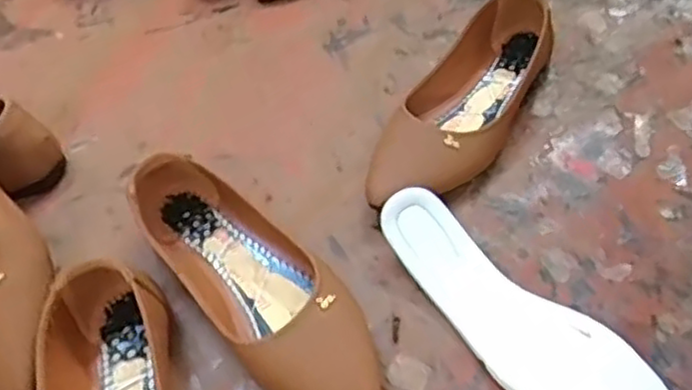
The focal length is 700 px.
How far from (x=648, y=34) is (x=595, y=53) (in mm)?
58

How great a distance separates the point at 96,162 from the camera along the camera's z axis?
0.631m

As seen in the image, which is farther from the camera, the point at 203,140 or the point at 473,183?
the point at 203,140

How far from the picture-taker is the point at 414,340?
1.623ft

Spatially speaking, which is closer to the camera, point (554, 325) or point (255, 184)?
point (554, 325)

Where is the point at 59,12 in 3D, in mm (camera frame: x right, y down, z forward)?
(-309, -198, 784)

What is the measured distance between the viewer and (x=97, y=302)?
0.536m

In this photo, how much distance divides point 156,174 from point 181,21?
0.254 metres

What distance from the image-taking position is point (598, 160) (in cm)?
56.7

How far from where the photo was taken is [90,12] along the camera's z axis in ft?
2.542

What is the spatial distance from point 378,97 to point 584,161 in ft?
0.637

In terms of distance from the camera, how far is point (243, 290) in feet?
1.737

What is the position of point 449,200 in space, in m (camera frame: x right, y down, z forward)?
(0.083, 0.004, 0.555)

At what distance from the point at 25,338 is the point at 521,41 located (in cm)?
46.8

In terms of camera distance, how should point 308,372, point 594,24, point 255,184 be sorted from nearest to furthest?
point 308,372 < point 255,184 < point 594,24

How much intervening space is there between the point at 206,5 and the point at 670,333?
21.51 inches

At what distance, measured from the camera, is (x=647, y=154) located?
1.841 ft

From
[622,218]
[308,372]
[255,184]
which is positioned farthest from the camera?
[255,184]

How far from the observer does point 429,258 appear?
514 millimetres

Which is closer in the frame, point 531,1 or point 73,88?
point 531,1

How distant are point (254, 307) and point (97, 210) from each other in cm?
17.3

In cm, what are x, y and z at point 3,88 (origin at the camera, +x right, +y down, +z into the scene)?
(-33.8, -10.6, 72.7)

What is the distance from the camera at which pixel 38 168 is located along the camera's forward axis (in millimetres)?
590
